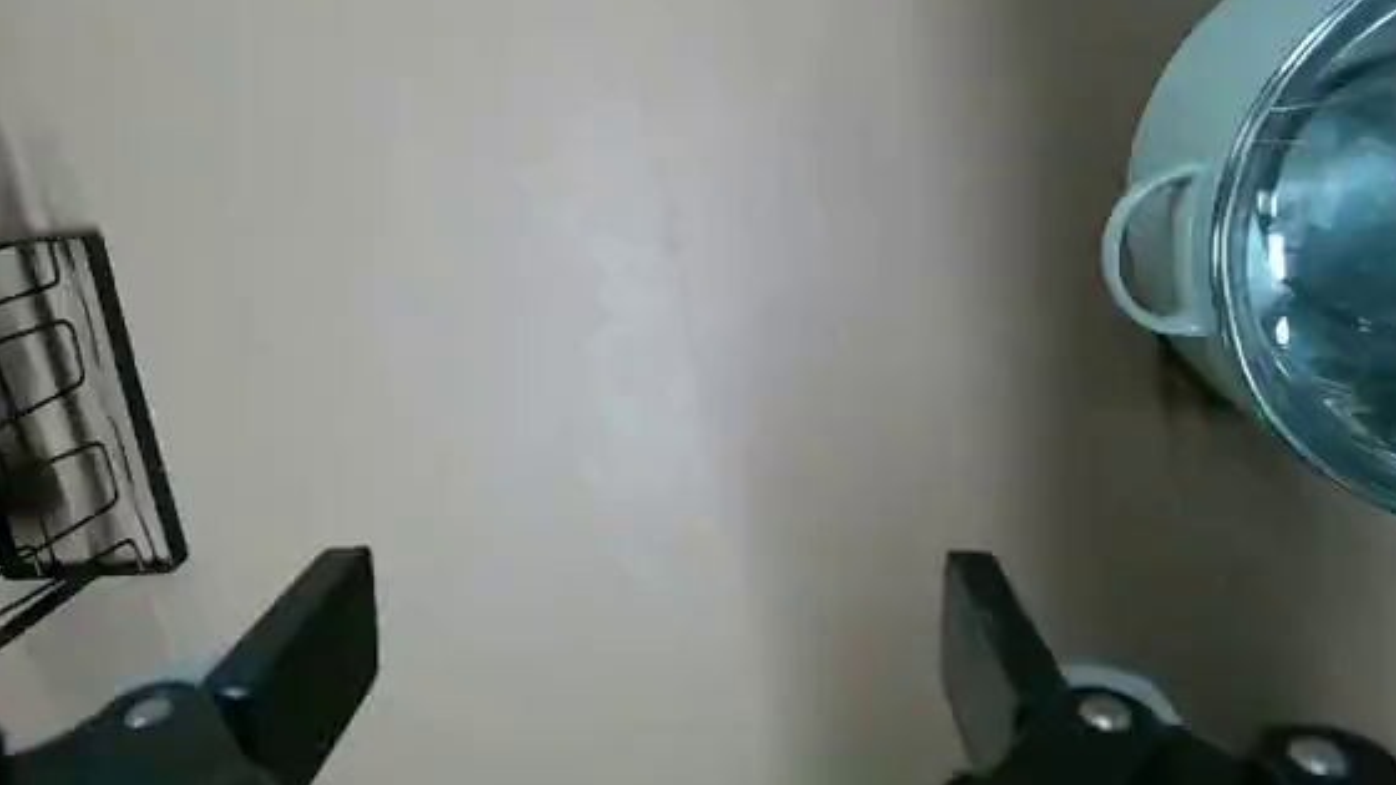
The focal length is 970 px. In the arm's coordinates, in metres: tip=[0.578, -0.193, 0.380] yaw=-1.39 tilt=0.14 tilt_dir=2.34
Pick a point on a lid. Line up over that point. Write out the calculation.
Lid: pixel (1364, 235)
Spot straight below the gripper: (798, 200)
Gap right in the image ≈ 0.264 m
Gap up in the image ≈ -0.003 m
Image right, in the arm's axes = (cos(yaw), sin(yaw)) = (cos(-1.39), sin(-1.39)) = (0.180, -0.984)
Image up, in the arm's axes = (-sin(yaw), cos(yaw)) = (0.984, 0.180)
Move = gap right × image right + gap up × image up = 0.264 × (0.180, -0.984) + (-0.003) × (0.984, 0.180) = (0.045, -0.260) m
New position = tip + move = (0.578, -0.193) + (0.045, -0.260) = (0.623, -0.453) m
Distance to move = √(0.045² + (-0.260)²) = 0.264 m
Already lined up (within 0.02 m)? 0.264 ≥ 0.02, so no
